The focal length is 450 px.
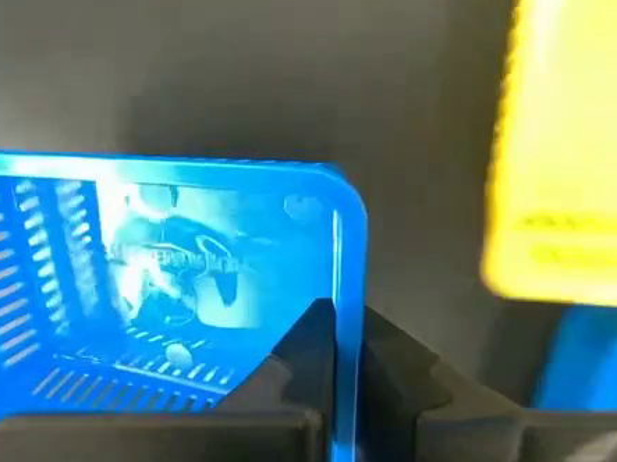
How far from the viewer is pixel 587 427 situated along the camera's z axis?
3.5 centimetres

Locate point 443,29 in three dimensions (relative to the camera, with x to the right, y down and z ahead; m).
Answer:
(0.044, -0.066, 0.150)

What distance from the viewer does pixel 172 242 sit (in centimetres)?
16.9

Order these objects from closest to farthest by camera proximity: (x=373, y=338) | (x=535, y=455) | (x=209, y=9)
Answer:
(x=535, y=455)
(x=373, y=338)
(x=209, y=9)

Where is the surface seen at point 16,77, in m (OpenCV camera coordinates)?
(-0.110, -0.058, 0.166)

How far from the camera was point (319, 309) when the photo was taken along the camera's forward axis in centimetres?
9.6

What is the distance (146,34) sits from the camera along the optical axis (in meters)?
0.158

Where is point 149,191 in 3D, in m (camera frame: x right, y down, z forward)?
(-0.059, -0.015, 0.165)

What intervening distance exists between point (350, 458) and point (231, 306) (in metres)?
0.096

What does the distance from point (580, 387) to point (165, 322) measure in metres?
0.158

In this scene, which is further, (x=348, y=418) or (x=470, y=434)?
(x=348, y=418)

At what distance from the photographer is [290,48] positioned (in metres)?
0.156

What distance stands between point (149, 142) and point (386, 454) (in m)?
0.141

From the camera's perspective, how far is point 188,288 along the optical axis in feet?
0.574

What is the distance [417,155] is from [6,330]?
0.167 meters

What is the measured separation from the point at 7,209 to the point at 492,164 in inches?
6.87

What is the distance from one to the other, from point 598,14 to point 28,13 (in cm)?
19.2

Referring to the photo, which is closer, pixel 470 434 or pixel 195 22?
pixel 470 434

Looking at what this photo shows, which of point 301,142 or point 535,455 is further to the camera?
point 301,142

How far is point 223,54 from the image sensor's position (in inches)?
6.23

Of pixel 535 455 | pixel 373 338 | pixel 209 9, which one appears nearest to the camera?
pixel 535 455

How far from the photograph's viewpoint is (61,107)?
0.168 m

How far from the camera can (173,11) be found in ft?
0.510
